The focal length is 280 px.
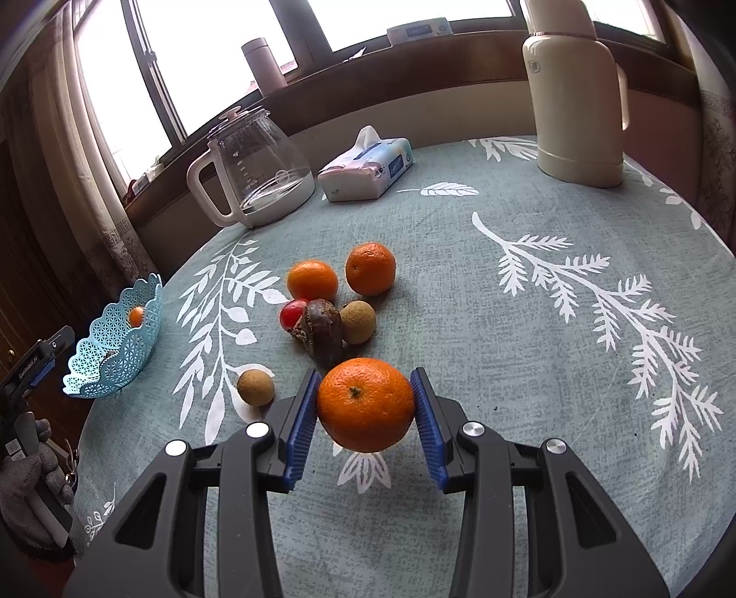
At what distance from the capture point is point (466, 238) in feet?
0.733

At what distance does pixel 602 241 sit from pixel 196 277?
490 millimetres

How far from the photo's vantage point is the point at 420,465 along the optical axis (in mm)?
117

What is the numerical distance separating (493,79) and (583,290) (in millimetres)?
491

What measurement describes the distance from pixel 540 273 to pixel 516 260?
22 millimetres

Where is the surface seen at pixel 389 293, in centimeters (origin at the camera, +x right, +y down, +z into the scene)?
(1.8, -0.8, 21.2)

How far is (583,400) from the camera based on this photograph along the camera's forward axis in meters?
0.105

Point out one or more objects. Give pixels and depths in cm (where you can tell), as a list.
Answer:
- glass kettle (257, 170)
- tissue pack (365, 166): 32.9 cm
- dark brown fruit (322, 327): 16.1 cm
- cream thermos (574, 92)
- basket (115, 341)
- tomato (292, 313): 19.7 cm

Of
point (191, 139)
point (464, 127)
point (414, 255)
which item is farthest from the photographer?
point (191, 139)

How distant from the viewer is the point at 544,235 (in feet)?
0.636

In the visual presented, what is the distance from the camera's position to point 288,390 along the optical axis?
0.580 ft

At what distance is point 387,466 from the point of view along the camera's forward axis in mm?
122

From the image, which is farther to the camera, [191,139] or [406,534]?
[191,139]

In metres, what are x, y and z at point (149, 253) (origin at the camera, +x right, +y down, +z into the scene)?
(-0.867, -0.199, 0.878)

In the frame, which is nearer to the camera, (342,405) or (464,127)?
(342,405)

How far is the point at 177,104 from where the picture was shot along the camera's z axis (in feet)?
2.035

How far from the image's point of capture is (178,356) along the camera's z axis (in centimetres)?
25.2

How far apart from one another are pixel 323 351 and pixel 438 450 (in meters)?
0.103
